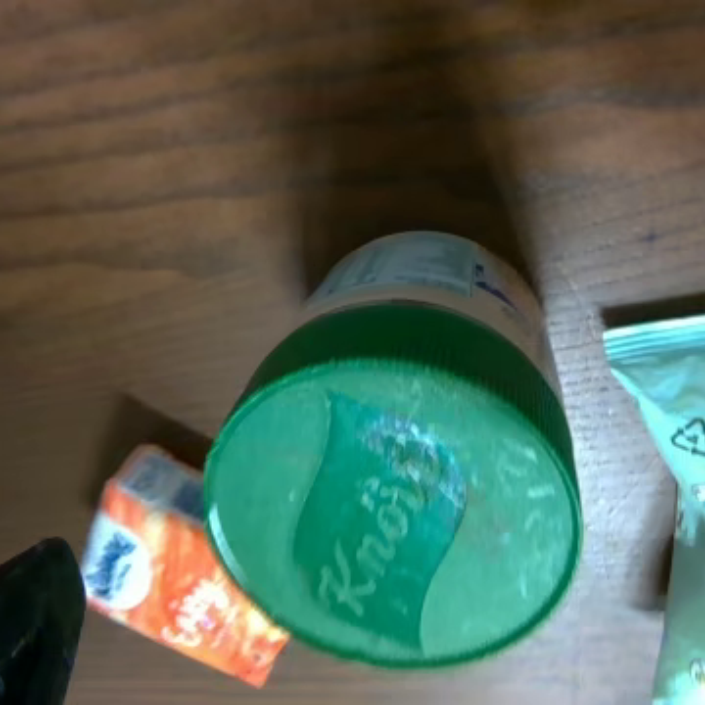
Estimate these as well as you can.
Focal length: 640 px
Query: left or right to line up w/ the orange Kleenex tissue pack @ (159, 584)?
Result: left
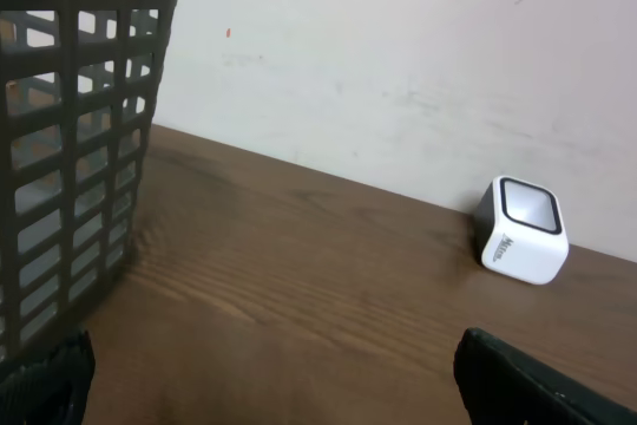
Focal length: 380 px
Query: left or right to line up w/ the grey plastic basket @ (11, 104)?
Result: left
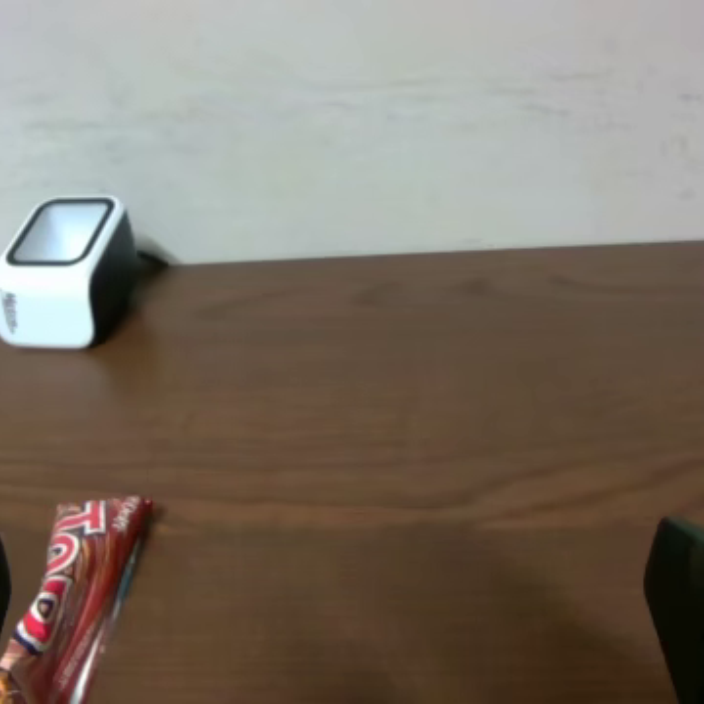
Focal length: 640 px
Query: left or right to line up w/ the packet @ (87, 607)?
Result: left
